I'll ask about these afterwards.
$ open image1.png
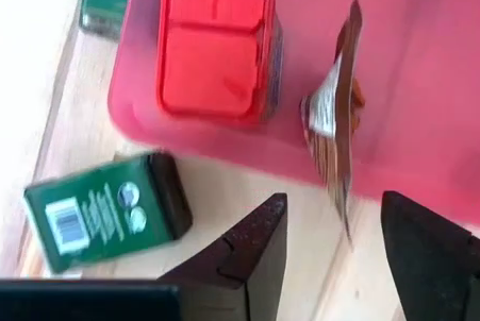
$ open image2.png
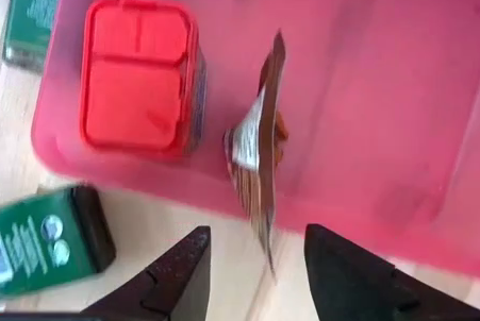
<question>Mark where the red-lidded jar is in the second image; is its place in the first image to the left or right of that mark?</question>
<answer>right</answer>
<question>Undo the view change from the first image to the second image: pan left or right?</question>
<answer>left</answer>
